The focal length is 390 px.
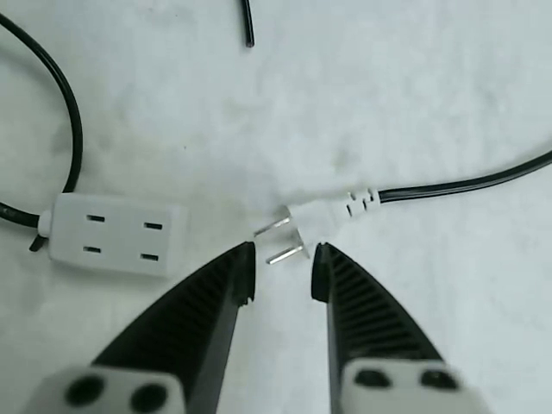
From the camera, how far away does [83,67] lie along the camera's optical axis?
0.533 feet

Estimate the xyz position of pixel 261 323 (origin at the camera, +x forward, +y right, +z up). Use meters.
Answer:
(0.165, -0.004, -0.052)

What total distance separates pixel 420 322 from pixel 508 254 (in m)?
0.04

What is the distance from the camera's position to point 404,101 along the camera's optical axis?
158 millimetres

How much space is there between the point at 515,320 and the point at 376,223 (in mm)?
69

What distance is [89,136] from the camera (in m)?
0.16

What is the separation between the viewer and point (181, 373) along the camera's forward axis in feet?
0.26

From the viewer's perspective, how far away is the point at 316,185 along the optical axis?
0.16 metres

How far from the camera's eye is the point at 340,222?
0.514ft

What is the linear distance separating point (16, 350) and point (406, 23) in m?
0.21

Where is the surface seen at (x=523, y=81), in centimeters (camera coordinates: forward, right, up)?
(15.6, 10.0, 4.8)

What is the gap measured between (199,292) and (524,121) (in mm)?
143

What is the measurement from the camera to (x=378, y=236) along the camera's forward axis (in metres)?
0.16

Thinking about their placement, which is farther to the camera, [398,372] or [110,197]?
[110,197]

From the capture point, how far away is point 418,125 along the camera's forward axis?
15.9 centimetres

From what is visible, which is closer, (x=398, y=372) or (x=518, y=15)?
(x=398, y=372)

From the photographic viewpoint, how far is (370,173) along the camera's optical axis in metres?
0.16

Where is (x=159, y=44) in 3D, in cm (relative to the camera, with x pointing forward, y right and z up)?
(16.1, -4.6, 6.4)

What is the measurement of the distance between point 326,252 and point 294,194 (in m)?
0.04

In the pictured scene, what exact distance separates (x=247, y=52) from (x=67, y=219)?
9.9 centimetres
